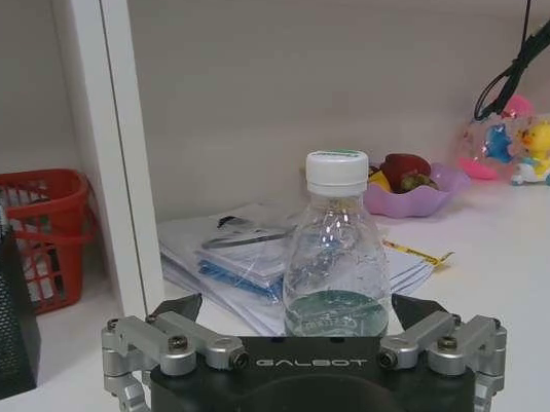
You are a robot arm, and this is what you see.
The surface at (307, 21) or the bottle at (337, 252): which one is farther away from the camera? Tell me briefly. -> The surface at (307, 21), it's more distant.
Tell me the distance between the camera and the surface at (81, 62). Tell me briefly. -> The surface at (81, 62) sits about 30.1 cm away.
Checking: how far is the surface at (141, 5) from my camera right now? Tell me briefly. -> Looks like 51.5 cm.
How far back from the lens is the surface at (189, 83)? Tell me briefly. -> Looks like 57.2 cm.
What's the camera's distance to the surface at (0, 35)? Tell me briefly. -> The camera is 45.4 cm from the surface at (0, 35).
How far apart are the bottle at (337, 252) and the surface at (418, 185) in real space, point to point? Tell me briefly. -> Estimated: 45.6 cm.
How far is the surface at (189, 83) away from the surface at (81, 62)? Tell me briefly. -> Just about 28.0 cm.
